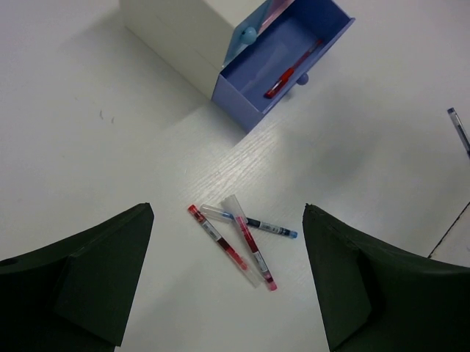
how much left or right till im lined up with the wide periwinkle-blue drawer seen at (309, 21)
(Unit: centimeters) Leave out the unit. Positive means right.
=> +13.0
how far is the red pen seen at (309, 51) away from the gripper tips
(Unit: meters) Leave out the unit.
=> 0.422
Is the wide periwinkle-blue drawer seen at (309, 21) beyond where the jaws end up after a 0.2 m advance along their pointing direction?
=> yes
